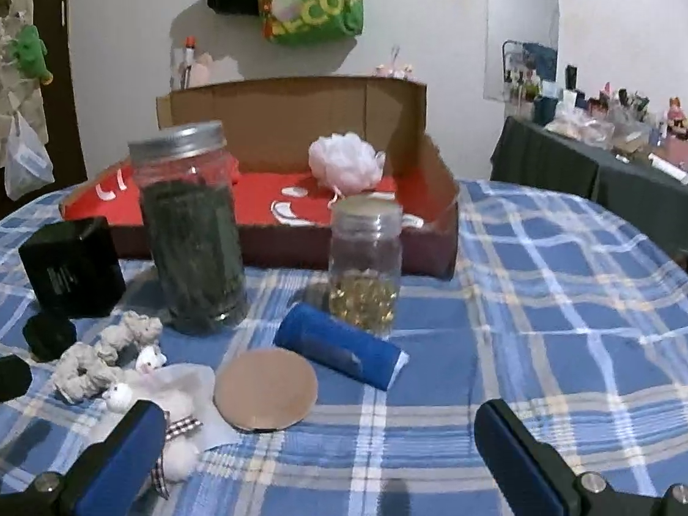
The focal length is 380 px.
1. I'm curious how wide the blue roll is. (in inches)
roughly 1.0 inches
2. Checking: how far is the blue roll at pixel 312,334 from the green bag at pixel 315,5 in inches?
roughly 45.9 inches
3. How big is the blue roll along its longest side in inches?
roughly 2.9 inches
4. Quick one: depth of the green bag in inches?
roughly 36.0 inches
